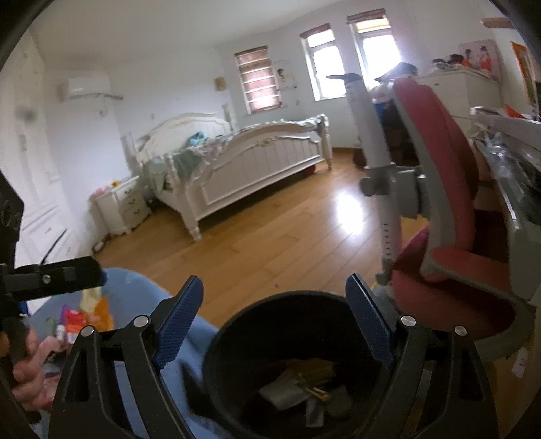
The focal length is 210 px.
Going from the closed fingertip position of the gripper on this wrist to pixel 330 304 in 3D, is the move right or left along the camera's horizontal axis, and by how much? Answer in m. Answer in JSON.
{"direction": "right", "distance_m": 0.101}

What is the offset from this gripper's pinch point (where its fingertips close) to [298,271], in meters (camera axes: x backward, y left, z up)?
(-0.954, -0.135, -0.202)

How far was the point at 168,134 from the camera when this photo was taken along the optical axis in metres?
2.91

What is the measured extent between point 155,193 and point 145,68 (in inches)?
91.03

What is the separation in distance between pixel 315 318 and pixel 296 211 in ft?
4.47

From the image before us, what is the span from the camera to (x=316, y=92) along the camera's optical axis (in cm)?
308.1

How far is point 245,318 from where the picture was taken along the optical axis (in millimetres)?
353

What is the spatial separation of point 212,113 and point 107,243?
281.9 cm

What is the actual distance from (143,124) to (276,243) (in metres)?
3.04

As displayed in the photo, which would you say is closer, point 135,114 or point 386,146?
point 386,146

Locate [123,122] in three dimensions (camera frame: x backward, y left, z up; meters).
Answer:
(-2.407, 2.363, 1.654)

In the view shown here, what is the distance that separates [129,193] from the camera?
7.293 feet

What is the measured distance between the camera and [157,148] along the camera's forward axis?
285.3 centimetres

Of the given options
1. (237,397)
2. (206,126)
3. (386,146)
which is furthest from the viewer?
(206,126)

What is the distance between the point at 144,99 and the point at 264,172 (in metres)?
2.65

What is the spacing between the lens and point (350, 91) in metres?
0.42

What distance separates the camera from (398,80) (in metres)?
0.24

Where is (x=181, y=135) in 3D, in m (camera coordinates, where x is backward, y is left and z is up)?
(-3.053, 1.522, 1.536)

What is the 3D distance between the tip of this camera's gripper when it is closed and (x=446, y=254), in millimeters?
257

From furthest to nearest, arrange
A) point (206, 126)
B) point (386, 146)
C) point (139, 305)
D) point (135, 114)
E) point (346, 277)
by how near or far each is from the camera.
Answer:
point (206, 126), point (135, 114), point (346, 277), point (386, 146), point (139, 305)

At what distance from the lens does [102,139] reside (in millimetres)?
2092

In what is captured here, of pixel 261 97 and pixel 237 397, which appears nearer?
pixel 237 397

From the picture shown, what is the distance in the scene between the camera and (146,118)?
2638 millimetres

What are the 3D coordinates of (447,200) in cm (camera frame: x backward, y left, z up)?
(-21.6, -24.7, 3.7)

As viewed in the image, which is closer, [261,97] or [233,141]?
[233,141]

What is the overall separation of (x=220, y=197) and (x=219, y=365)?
1508 millimetres

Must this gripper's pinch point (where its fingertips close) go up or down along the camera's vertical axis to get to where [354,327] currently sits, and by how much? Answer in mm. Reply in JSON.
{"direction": "down", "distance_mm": 138}
